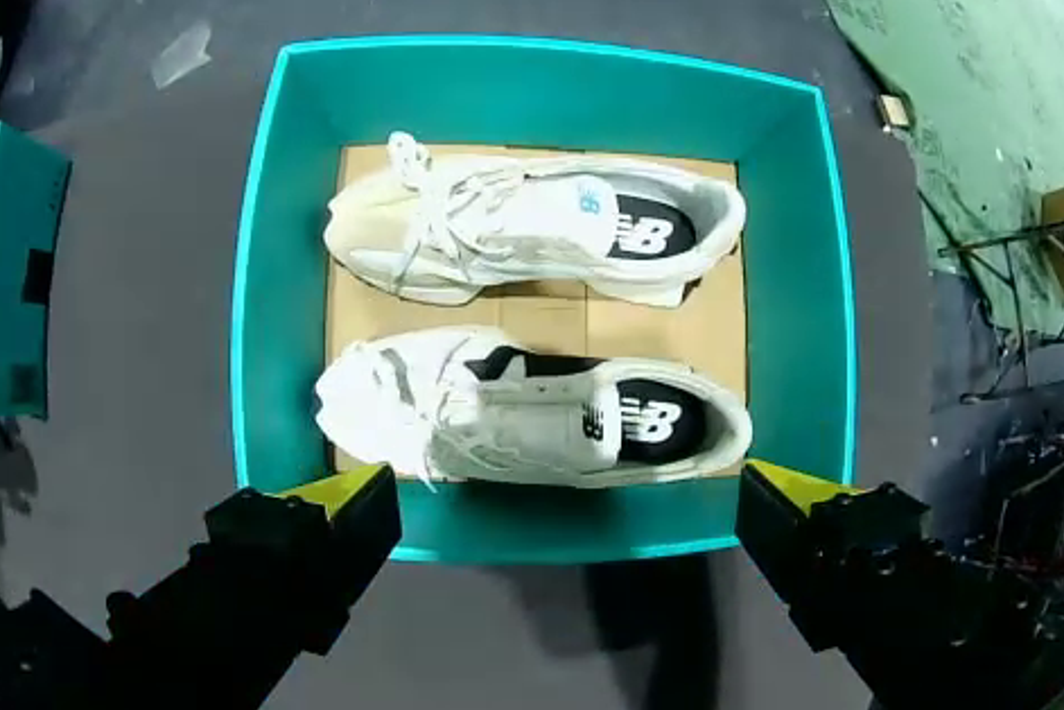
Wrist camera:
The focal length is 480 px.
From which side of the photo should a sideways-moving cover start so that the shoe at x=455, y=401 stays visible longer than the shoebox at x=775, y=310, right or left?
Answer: right
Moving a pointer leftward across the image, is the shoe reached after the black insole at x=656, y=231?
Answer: yes
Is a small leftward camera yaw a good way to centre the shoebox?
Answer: no
